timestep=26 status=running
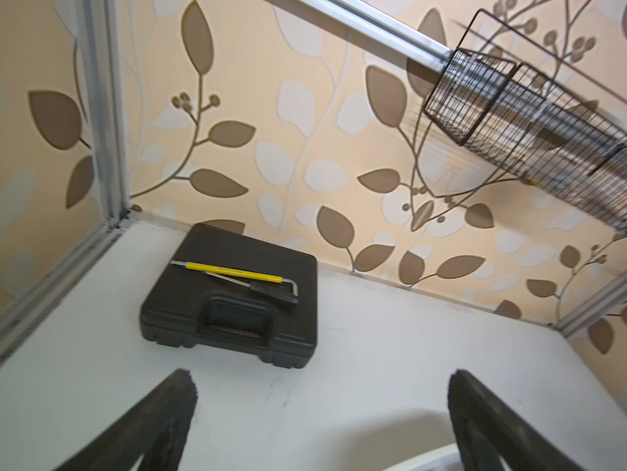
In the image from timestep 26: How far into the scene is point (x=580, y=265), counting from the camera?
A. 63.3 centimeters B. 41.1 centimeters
A
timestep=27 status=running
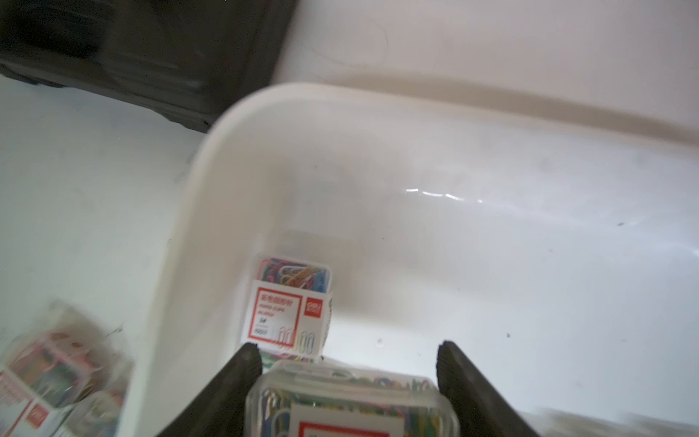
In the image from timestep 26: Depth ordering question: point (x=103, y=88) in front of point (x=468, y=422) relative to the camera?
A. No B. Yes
A
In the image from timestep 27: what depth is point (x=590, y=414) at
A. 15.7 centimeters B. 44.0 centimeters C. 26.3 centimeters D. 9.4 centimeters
A
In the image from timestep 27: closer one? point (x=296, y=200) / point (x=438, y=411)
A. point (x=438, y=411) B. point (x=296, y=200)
A
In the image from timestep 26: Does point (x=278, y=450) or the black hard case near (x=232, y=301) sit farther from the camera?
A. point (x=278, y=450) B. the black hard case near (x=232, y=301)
B
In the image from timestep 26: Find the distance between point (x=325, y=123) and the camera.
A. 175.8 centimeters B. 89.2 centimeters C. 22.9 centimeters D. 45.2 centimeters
D
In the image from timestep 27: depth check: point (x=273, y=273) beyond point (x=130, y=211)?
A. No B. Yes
A
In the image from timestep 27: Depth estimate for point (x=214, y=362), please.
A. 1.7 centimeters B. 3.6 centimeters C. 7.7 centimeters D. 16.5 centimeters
D
